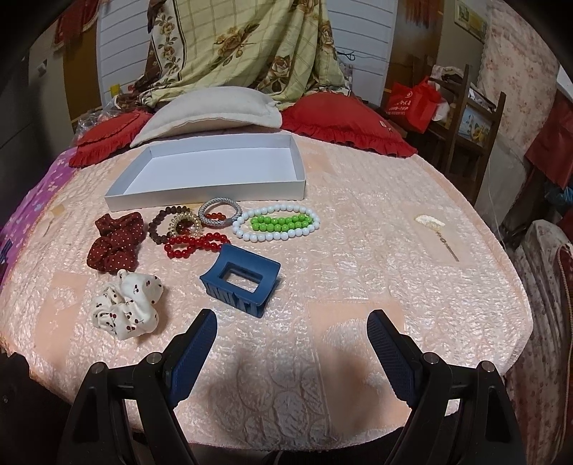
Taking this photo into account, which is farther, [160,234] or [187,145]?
[187,145]

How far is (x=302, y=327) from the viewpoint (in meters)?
0.195

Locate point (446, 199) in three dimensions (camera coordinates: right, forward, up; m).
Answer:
(0.346, 0.382, 0.120)

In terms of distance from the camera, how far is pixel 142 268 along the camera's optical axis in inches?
8.73

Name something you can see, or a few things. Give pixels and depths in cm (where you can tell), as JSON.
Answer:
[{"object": "blue hair clip", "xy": [241, 283]}, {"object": "white box", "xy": [215, 190], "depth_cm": 28.8}, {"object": "pink bedspread", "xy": [358, 250], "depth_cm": 26.2}]

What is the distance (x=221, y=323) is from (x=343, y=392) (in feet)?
0.413

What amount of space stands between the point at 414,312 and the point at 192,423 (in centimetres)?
24.2

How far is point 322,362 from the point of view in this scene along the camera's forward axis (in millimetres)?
174

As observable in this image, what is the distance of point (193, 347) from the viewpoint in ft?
0.264

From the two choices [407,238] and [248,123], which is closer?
[407,238]

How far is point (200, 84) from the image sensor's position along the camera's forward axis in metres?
0.741

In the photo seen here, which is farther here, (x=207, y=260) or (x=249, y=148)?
(x=249, y=148)

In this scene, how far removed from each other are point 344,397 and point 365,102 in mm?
1402

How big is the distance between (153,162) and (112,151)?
200mm

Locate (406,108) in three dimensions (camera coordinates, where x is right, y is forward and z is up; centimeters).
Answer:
(61.3, 84.1, 75.7)

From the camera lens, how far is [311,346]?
0.183 metres

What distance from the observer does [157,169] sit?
0.373 meters

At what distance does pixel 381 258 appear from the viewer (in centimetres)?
25.5
